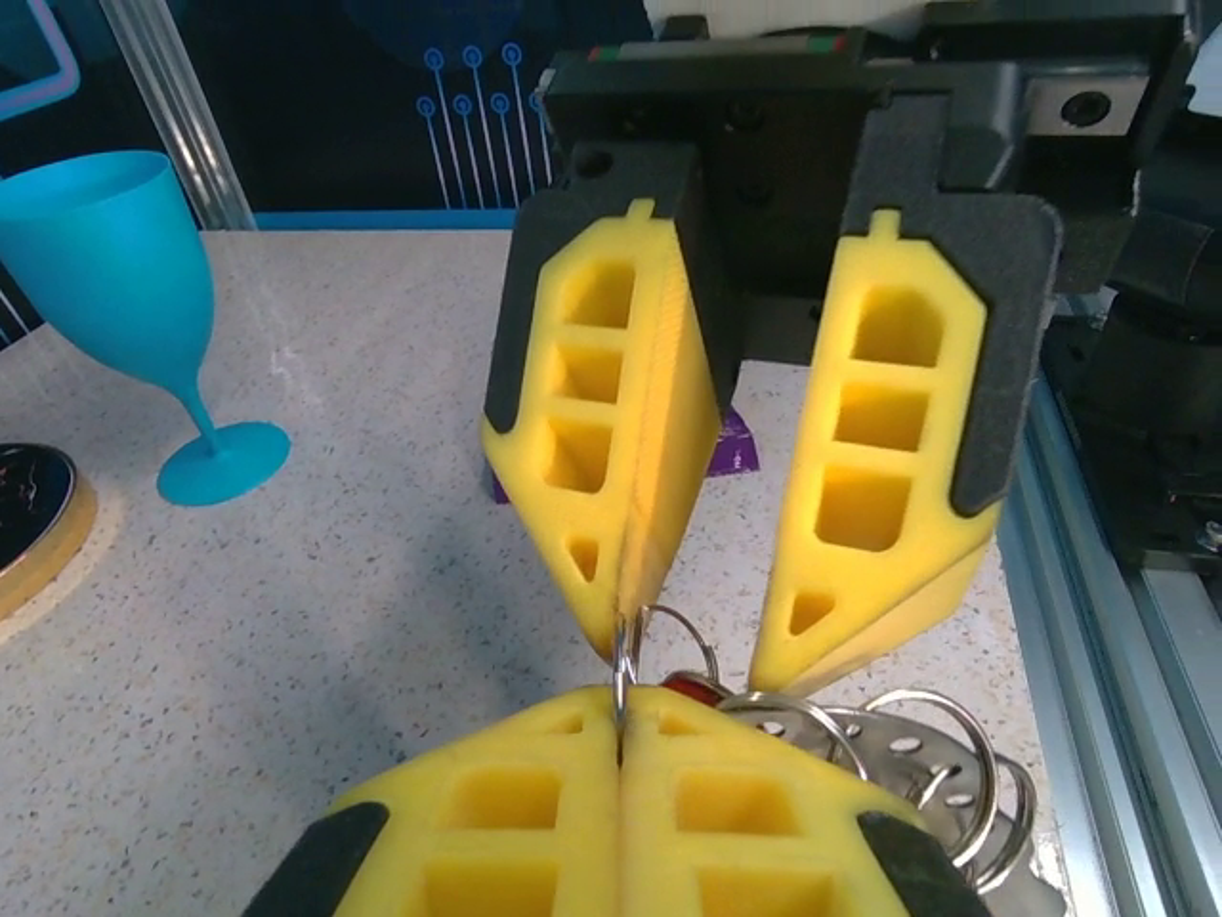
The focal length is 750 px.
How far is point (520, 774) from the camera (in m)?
0.071
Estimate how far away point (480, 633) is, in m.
0.321
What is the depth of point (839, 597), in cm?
9.1
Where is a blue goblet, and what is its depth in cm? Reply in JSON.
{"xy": [100, 239], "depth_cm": 30.9}
